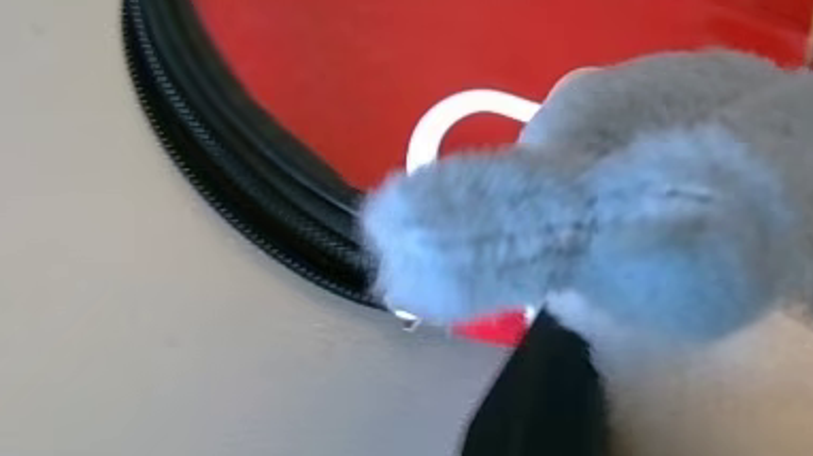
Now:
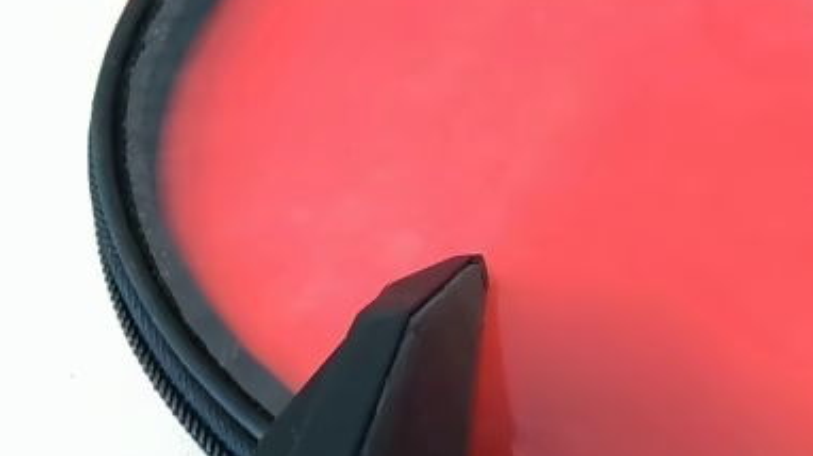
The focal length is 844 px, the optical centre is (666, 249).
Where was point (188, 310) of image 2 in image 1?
[221, 118]
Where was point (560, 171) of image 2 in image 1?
[494, 55]
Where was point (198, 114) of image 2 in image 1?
out of view
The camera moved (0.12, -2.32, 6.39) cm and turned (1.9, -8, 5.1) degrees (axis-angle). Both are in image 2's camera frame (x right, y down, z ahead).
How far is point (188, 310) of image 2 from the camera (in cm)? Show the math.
In image 1: (221, 118)
Lens distortion: small
Without the rotation = (221, 118) rotated by (-1.9, 8, -5.1) degrees = (356, 186)
Disparity in x = 356 - 188 = 168 px
Pixels from centre = 356 - 666 = -310 px
Depth = (focal length × move right - pixels from centre × move ahead) / disparity = (844 × 0.12 - (-310) × 6.39) / 168 = (101.28 - (-1980.9)) / 168 = 2082.18 / 168 = 12.4 cm
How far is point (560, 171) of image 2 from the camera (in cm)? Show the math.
In image 1: (494, 55)
Lens distortion: small
Without the rotation = (494, 55) rotated by (-1.9, 8, -5.1) degrees = (600, 98)
Disparity in y = 98 - 171 = -73 px
Pixels from centre = 98 - 249 = -151 px
Depth = (focal length × move down - pixels from centre × move ahead) / disparity = (844 × (-2.32) - (-151) × 6.39) / (-73) = (-1958.08 - (-964.89)) / (-73) = -993.19 / (-73) = 13.6 cm
